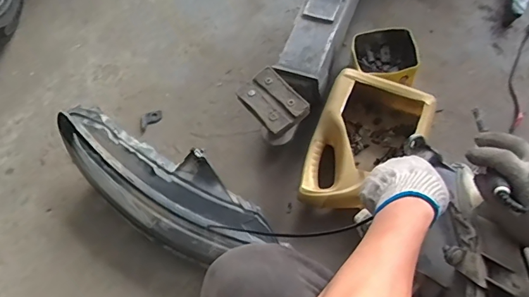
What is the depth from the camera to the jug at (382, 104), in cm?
84.6
